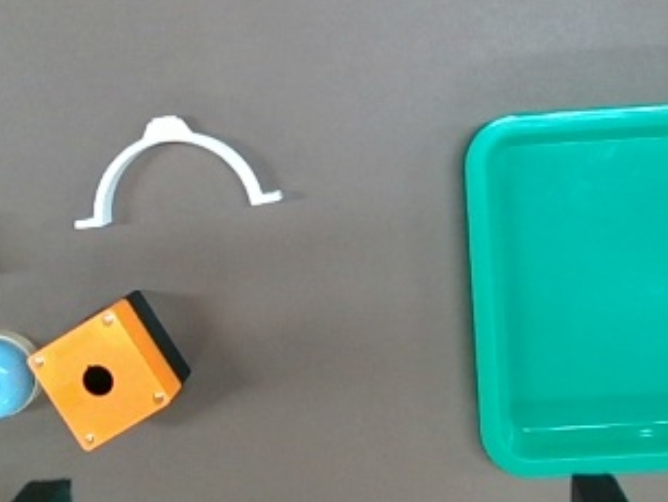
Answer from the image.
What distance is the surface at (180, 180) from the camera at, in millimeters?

629

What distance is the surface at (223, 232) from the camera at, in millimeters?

633

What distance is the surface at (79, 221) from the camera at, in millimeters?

626

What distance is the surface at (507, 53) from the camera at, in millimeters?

592

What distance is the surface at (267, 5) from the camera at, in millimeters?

600

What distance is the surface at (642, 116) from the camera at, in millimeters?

564

